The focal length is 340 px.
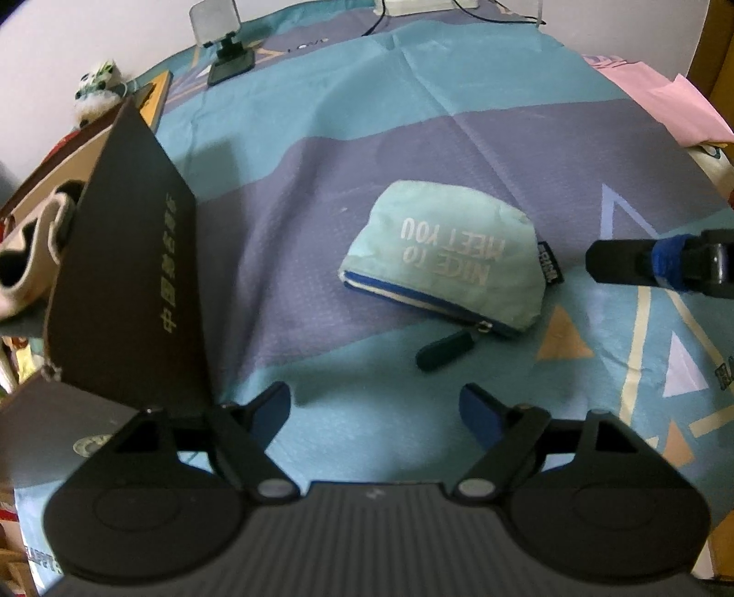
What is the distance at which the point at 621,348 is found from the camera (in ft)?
0.505

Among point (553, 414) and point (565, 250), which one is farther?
point (565, 250)

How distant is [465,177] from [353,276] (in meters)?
0.108

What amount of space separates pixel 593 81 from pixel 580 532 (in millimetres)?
432

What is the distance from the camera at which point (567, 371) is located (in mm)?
154

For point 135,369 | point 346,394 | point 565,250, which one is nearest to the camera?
point 135,369

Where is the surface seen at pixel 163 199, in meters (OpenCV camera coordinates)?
(-0.137, -0.067, 0.178)

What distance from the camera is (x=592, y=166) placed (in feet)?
0.698

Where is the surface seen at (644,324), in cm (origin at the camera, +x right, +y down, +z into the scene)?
(15.7, 1.1, 15.7)

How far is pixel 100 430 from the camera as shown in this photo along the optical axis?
0.103 m

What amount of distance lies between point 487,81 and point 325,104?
16.0 cm

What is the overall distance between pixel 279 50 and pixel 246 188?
1.015 feet

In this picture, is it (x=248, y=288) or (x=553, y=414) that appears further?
(x=248, y=288)

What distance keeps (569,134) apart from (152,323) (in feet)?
1.058

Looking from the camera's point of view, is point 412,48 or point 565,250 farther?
point 412,48

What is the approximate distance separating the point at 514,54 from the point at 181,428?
447mm

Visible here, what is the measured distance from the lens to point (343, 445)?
15.3 centimetres

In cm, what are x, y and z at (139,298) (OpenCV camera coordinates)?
(-10.8, -0.3, 12.6)

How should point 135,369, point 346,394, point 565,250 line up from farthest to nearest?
point 565,250, point 346,394, point 135,369

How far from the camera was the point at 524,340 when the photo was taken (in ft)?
0.539

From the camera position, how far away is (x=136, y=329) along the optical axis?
0.117 metres

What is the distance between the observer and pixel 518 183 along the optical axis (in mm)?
211

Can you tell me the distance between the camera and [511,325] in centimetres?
15.9
